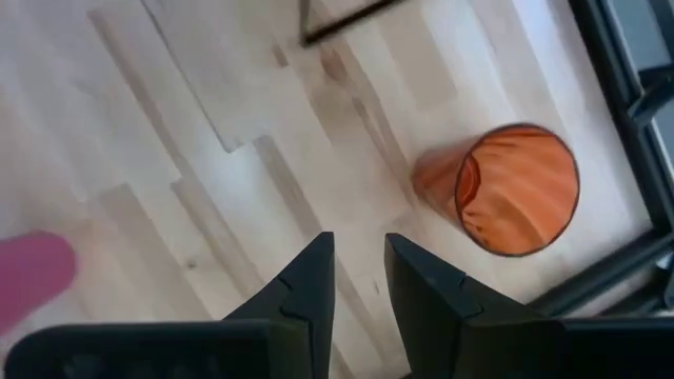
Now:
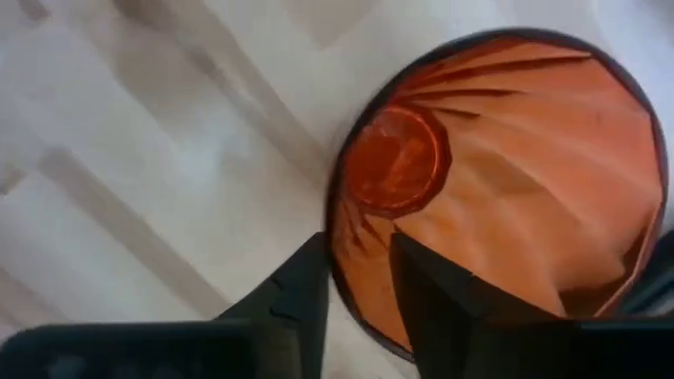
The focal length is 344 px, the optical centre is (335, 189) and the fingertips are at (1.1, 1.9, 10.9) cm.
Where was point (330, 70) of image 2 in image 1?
[423, 124]
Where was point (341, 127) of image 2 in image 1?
[423, 157]
